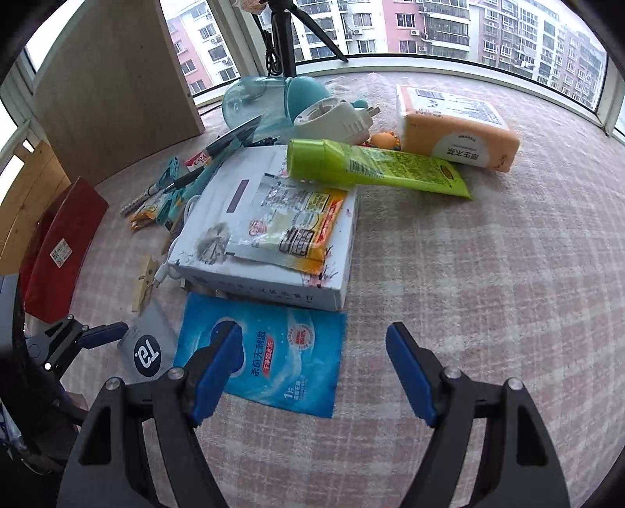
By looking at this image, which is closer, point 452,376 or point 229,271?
point 452,376

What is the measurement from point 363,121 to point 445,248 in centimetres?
13.3

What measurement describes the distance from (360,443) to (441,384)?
0.078 metres

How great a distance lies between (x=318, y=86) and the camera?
0.211 metres

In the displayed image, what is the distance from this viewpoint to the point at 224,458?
0.115 meters

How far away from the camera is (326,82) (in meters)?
0.314

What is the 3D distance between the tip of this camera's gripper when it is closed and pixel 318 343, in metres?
0.016

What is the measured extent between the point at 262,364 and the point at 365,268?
0.303ft

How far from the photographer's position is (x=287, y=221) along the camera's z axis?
13.5 centimetres

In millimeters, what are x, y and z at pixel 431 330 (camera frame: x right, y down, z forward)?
(73, 43, 130)

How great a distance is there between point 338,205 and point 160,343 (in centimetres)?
17.5

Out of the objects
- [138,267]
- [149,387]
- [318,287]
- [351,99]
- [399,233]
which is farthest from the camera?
[351,99]

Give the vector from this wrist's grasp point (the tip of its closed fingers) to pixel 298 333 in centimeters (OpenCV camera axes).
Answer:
(-1.0, 0.8, 1.3)

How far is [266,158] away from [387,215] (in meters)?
0.104

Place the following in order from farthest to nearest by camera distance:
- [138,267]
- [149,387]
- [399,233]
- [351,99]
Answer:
[351,99] > [138,267] > [399,233] > [149,387]

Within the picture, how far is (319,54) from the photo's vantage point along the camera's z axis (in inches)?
12.81

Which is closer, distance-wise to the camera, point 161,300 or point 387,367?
point 387,367

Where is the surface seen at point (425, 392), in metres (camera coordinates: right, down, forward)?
(0.038, 0.044, 0.066)

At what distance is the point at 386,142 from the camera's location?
0.192m

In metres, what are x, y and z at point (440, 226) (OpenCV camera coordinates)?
(0.095, -0.025, 0.160)

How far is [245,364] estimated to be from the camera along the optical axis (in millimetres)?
141

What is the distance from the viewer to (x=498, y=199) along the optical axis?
15.9 centimetres

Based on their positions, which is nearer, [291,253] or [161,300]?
[291,253]

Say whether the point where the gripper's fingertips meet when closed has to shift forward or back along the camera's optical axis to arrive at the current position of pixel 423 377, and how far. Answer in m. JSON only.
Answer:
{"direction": "back", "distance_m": 0.058}

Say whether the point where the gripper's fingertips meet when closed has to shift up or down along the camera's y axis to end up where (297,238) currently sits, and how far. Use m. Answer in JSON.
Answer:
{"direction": "up", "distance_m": 0.048}

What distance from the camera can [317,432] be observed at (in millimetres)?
117

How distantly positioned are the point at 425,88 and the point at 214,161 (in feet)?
1.047
